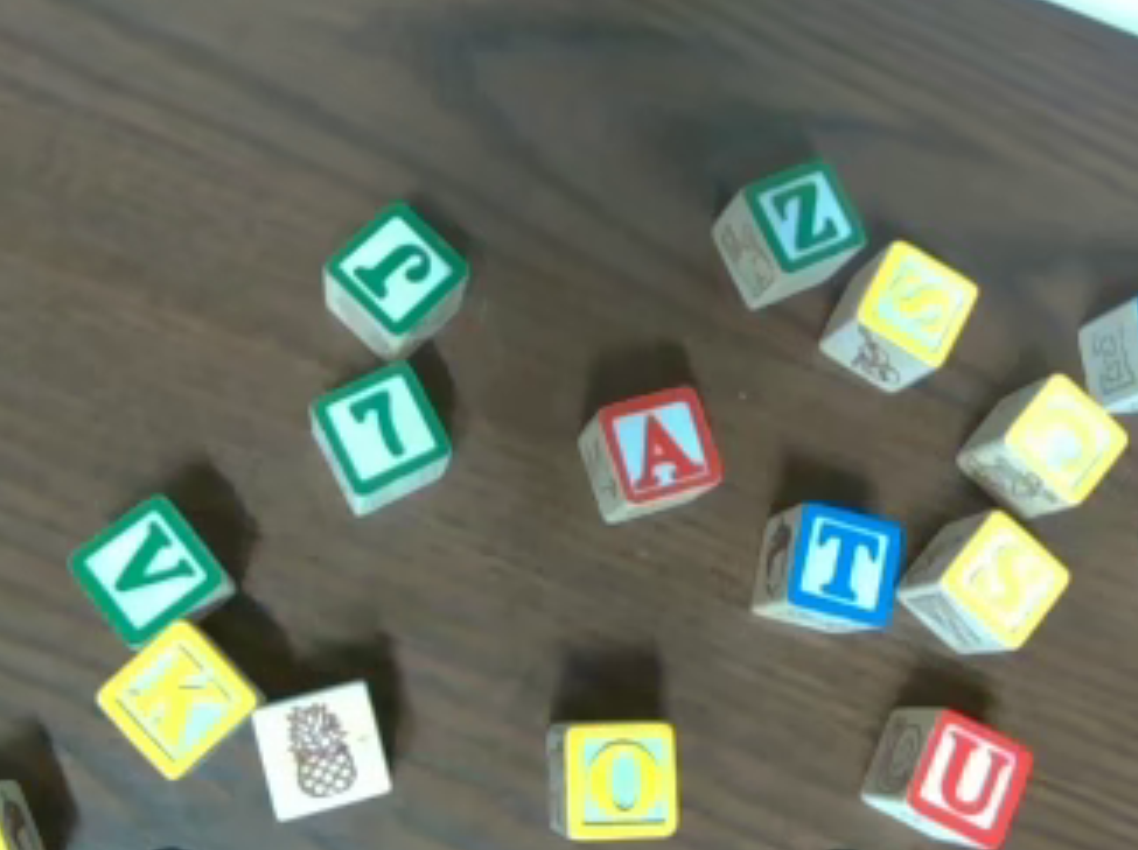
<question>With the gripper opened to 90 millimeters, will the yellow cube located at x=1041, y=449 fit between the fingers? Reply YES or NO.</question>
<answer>YES</answer>
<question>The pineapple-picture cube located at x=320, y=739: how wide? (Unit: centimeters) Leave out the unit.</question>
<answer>3.0</answer>
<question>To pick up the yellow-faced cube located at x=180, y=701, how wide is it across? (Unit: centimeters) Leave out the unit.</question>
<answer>3.0</answer>
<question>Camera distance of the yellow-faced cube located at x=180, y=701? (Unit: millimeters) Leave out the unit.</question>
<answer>292</answer>
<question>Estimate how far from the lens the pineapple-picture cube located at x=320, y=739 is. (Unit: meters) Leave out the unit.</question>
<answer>0.294</answer>
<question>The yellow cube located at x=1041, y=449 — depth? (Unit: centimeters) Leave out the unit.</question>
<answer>33.3</answer>
